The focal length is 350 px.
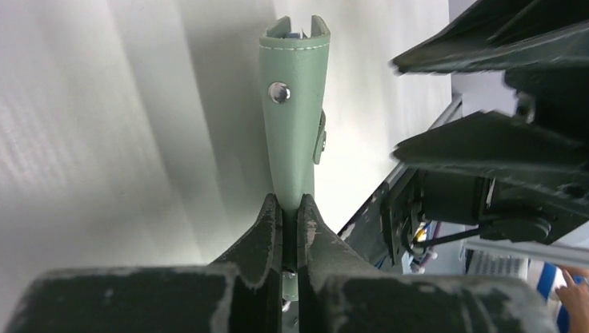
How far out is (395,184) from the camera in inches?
13.38

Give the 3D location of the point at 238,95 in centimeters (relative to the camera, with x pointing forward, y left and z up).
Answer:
(16.4, 2.6, 3.4)

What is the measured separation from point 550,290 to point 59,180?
1364mm

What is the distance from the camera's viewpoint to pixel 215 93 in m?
0.15

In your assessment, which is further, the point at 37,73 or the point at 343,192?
the point at 343,192

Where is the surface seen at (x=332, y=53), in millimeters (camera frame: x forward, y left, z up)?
(234, -26, 77)

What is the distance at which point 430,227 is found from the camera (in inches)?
17.19

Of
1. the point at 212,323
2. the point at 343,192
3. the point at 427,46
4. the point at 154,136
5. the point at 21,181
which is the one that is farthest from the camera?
the point at 343,192

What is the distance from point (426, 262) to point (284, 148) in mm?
379

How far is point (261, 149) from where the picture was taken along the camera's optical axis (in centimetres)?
18.0

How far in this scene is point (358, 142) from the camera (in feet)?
0.90

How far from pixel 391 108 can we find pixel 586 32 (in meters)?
0.21

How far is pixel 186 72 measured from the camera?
0.14m

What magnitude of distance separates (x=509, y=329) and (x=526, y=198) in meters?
0.33

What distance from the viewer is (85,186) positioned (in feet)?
0.36

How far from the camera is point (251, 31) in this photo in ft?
0.55

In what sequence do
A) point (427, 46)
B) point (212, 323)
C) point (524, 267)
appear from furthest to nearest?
point (524, 267) > point (427, 46) > point (212, 323)

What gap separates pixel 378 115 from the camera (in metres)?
0.31

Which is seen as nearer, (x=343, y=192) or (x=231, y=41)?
(x=231, y=41)

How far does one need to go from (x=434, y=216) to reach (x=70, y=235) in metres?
0.34

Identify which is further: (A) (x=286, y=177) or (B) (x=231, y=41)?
(B) (x=231, y=41)

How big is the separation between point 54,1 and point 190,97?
5.3 centimetres

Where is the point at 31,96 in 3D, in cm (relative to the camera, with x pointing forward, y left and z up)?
(9.7, 7.5, 2.0)
